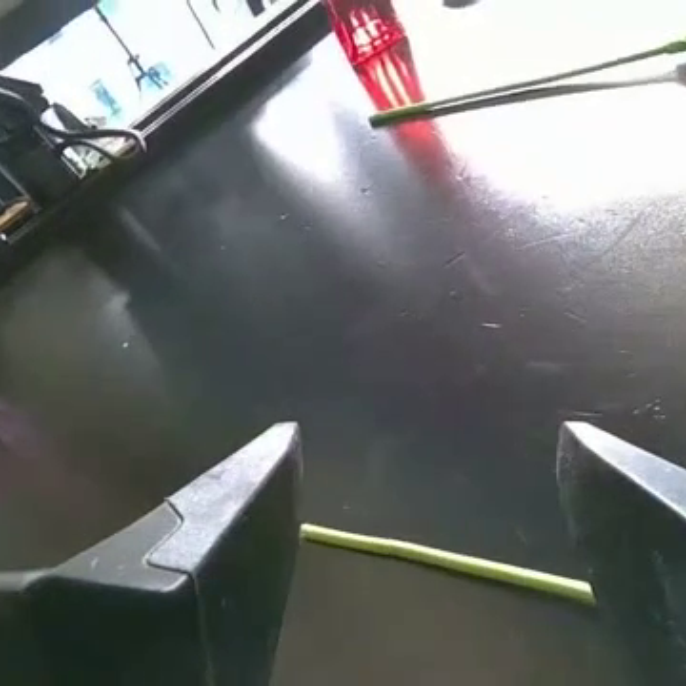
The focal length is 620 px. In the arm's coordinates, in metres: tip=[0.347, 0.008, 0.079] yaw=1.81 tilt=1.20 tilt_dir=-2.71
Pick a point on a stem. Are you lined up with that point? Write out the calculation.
Stem: pixel (553, 584)
Spot straight below the gripper: (568, 625)
Offset right in the image: about -0.002 m
Offset up in the image: about 0.011 m
Image right, in the arm's axes = (cos(yaw), sin(yaw)) = (cos(1.81), sin(1.81)) = (-0.237, 0.972)
Image up, in the arm's axes = (-sin(yaw), cos(yaw)) = (-0.972, -0.237)
Move = offset right * image right + offset up * image up = -0.002 * (-0.237, 0.972) + 0.011 * (-0.972, -0.237) = (-0.010, -0.005) m
Target = tip + move = (0.347, 0.008) + (-0.010, -0.005) = (0.337, 0.003) m
Length of the move = sqrt((-0.010)^2 + (-0.005)^2) = 0.011 m
Lined up (within 0.02 m)? 0.011 < 0.02, so yes
